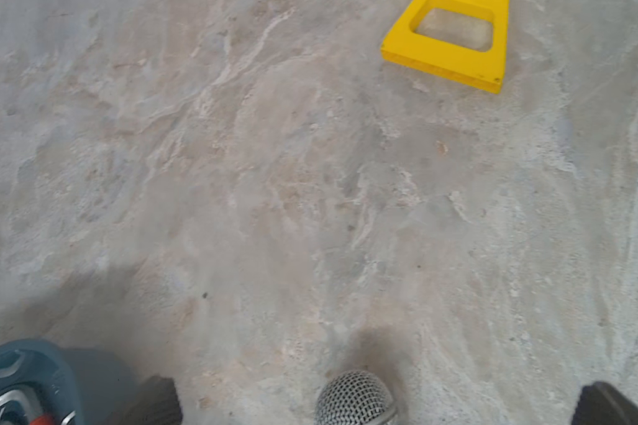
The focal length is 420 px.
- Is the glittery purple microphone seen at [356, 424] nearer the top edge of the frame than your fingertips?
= no
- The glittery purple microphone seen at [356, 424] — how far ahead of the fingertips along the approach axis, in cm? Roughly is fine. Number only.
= 8
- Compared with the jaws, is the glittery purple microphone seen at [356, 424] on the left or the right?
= left
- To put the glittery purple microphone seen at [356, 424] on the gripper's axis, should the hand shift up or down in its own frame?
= down
